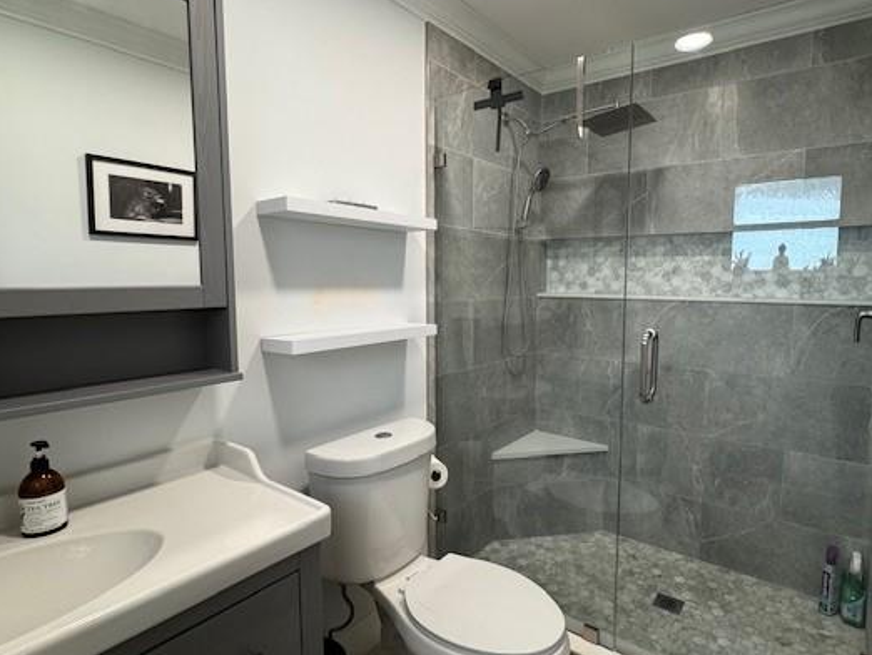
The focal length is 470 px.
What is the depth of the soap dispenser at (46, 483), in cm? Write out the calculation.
Edges: (37, 440), (45, 536)
Actual size ~ 19.5 cm
Apparent size = sqrt((45 - 37)**2 + (536 - 440)**2) = 96 px
Distance = focal length * actual size / apparent size = 470 * 19.5 / 96 = 95.5 cm
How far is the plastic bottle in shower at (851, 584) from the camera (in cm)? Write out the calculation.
Edges: (856, 549), (851, 626)
Actual size ~ 30.1 cm
Apparent size = sqrt((856 - 851)**2 + (626 - 549)**2) = 77 px
Distance = focal length * actual size / apparent size = 470 * 30.1 / 77 = 183.7 cm
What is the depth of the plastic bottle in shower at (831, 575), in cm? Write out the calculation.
Edges: (833, 544), (827, 616)
Actual size ~ 29.4 cm
Apparent size = sqrt((833 - 827)**2 + (616 - 544)**2) = 72 px
Distance = focal length * actual size / apparent size = 470 * 29.4 / 72 = 191.9 cm
